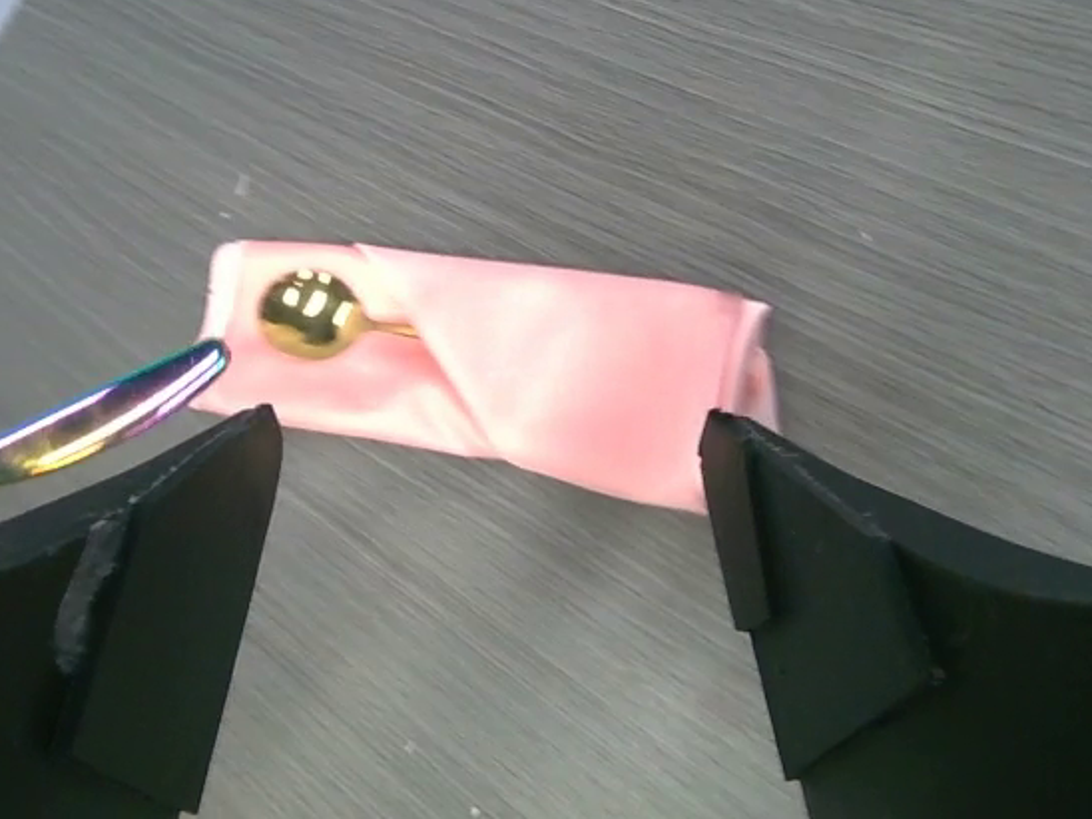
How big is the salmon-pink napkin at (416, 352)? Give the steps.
Physical span: about 25.4 cm
Endpoints: (206, 317), (777, 412)
Apparent span = sqrt((777 - 206)^2 + (412 - 317)^2) = 579 px
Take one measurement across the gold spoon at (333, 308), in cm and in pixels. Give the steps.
Physical span: about 3.6 cm
Endpoints: (325, 272), (343, 349)
Apparent span = sqrt((343 - 325)^2 + (349 - 272)^2) = 79 px
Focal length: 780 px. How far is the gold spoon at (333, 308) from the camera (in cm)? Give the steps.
Depth = focal length * physical span / apparent span = 780 * 3.6 / 79 = 35.5 cm
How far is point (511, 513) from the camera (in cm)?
31.4
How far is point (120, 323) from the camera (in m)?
0.408
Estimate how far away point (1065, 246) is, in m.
0.267
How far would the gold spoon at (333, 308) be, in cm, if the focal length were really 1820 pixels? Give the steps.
Depth = focal length * physical span / apparent span = 1820 * 3.6 / 79 = 82.9 cm
